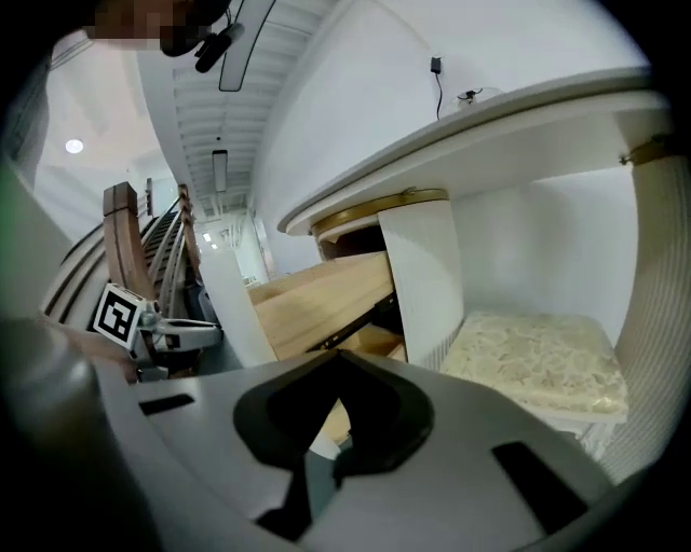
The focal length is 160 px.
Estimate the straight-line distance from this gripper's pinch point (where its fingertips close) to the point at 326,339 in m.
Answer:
0.13

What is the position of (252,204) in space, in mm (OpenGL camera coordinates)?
(-2025, 1512, -3243)

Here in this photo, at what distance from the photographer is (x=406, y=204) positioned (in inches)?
10.75

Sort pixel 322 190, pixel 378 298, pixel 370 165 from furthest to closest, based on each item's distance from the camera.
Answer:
pixel 378 298 → pixel 322 190 → pixel 370 165

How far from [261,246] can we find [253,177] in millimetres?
1481

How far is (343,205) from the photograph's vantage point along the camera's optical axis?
10.32 inches

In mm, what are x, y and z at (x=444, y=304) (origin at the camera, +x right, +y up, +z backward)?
(221, -72, -319)

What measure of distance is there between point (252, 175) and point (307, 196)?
3540mm

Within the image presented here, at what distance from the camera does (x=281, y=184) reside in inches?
68.46

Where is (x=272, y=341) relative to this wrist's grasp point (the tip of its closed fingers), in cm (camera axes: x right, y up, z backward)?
(-7.6, -3.0, -7.1)

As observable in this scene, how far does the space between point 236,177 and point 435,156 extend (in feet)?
13.21

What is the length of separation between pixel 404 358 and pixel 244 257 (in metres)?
5.34

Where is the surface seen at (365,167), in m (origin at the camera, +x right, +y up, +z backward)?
(0.027, 0.121, -0.170)

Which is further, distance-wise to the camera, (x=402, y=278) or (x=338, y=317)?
(x=402, y=278)

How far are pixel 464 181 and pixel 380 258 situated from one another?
0.767 feet

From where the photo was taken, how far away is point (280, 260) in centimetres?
258.3

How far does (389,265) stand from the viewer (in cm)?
31.3

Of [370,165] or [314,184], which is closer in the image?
[370,165]

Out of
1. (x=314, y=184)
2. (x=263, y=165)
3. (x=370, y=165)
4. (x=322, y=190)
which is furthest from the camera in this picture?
(x=263, y=165)

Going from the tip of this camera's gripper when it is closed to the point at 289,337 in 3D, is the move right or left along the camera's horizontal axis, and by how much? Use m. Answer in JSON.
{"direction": "left", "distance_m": 0.059}

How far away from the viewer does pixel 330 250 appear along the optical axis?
1.536ft

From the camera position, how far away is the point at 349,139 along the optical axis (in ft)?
2.67

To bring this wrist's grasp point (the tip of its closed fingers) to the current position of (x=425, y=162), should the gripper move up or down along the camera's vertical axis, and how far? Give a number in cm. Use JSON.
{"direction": "up", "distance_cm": 16.6}

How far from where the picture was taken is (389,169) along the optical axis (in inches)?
6.57

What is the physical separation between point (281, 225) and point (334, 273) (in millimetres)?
193

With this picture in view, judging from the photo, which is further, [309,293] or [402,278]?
[402,278]

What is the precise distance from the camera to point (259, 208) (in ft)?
9.08
